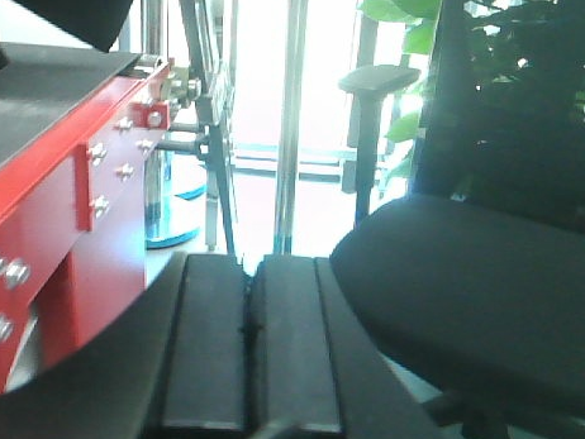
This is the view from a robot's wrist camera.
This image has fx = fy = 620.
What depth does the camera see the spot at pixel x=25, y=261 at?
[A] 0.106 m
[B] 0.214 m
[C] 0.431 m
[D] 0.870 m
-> [C]
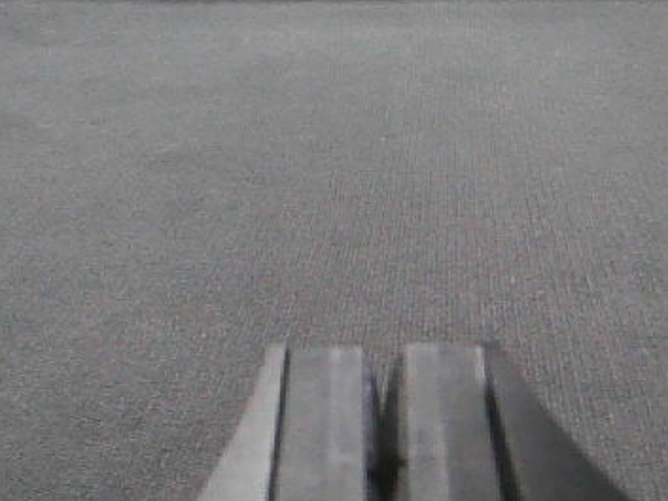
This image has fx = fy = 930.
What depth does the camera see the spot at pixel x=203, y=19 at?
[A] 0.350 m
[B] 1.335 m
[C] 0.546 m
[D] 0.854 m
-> [D]
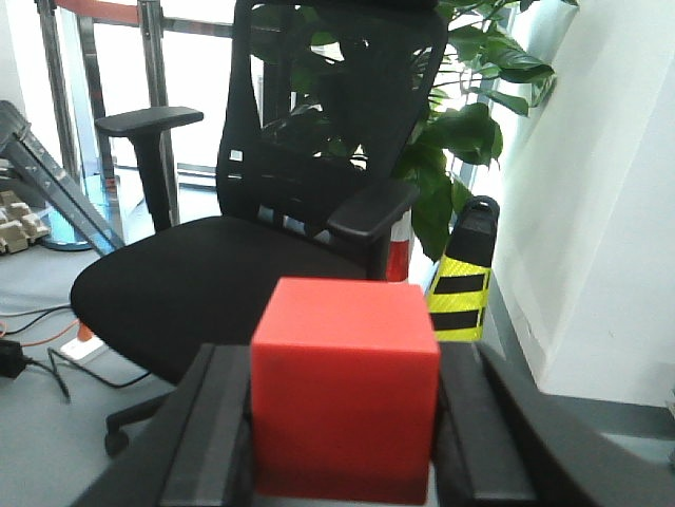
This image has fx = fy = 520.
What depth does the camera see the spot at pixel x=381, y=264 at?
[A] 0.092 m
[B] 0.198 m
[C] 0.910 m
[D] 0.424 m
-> [C]
